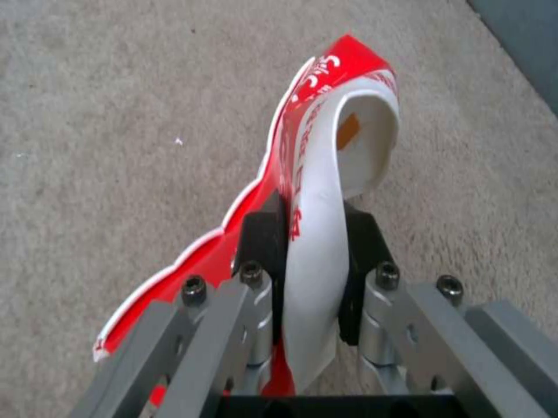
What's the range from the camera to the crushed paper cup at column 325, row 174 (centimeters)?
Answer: 10 centimeters
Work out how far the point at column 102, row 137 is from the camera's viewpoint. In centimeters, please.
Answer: 17 centimeters
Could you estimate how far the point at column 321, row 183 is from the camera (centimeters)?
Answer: 9 centimeters
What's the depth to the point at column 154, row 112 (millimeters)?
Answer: 181 millimeters
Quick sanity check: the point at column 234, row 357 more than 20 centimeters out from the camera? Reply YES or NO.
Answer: NO
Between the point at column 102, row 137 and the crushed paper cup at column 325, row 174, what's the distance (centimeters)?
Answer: 14 centimeters
